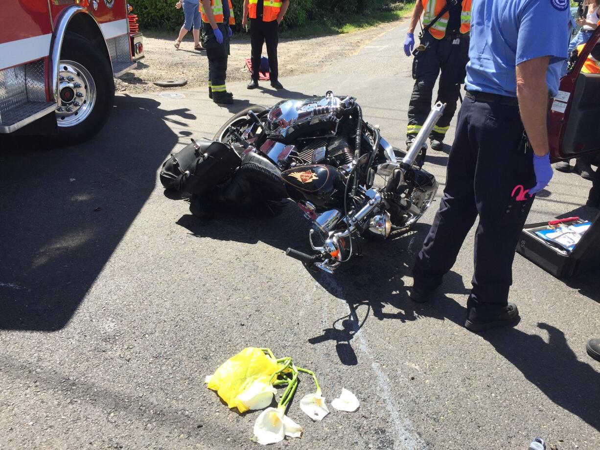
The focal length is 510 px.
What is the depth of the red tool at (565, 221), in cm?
428.1
